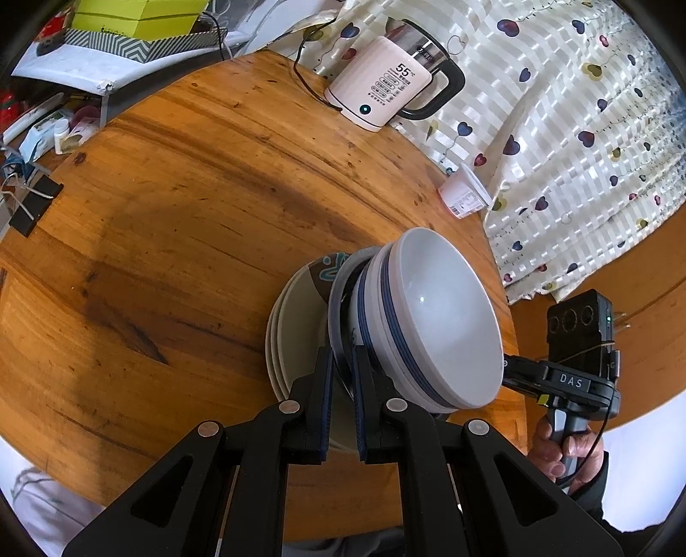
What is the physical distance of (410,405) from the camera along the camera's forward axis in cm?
7.9

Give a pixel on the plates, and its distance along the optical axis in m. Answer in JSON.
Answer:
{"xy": [296, 325], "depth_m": 0.153}

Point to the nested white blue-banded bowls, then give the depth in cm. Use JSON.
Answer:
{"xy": [432, 321], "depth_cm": 16.9}

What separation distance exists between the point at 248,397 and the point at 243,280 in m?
0.081

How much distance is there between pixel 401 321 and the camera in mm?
110

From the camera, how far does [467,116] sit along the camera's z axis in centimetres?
56.4

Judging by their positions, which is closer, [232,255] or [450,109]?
[232,255]

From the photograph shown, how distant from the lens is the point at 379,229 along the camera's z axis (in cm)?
31.4

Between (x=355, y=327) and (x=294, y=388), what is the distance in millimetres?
49

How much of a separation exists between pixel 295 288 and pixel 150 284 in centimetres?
9.7

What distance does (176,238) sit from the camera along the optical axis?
0.518 ft

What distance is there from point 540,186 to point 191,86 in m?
0.925

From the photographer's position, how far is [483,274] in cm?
51.3

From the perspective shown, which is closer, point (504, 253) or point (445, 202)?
point (445, 202)

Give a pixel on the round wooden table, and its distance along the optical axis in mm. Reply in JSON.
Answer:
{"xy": [180, 205], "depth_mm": 168}

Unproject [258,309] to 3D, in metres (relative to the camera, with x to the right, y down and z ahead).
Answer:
(-0.058, 0.016, 0.179)

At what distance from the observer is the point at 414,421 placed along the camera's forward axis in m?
0.070

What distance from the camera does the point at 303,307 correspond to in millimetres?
162

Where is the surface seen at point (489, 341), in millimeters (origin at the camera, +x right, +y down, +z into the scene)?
(106, 38, 163)

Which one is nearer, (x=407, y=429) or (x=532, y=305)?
(x=407, y=429)
